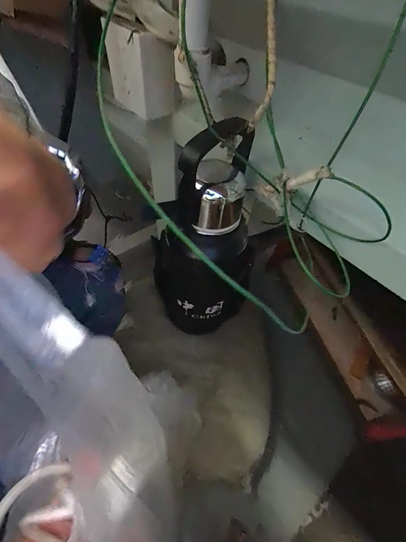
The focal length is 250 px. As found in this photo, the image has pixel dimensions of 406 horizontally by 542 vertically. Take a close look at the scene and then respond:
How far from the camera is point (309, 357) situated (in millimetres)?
542

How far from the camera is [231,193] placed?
0.803ft

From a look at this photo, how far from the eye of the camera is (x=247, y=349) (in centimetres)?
48.6

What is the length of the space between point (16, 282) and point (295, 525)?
0.58 m

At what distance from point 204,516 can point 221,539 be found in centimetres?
3.9

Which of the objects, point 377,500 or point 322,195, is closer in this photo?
point 322,195

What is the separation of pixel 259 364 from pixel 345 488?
0.890 feet

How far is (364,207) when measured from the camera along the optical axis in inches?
8.55

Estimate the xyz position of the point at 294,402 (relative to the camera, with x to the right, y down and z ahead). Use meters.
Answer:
(0.192, 0.276, 0.527)

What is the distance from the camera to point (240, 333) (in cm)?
48.4

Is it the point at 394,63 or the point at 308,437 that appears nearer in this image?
the point at 394,63

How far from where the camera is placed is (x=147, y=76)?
30.9 centimetres

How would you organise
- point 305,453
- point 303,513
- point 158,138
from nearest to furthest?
point 158,138 → point 303,513 → point 305,453

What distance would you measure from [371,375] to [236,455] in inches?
13.26

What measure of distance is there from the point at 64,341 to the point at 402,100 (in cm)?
27.1

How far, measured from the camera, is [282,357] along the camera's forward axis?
52.9 centimetres

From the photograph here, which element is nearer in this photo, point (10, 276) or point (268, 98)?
point (10, 276)

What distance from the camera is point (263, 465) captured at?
1.540 feet

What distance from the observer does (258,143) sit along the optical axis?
10.21 inches

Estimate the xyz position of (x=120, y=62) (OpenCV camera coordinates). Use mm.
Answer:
(-103, -259, 309)

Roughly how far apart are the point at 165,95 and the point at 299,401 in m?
0.60

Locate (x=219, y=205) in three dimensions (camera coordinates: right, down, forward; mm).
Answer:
(17, -66, 250)

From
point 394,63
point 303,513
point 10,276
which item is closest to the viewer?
point 10,276
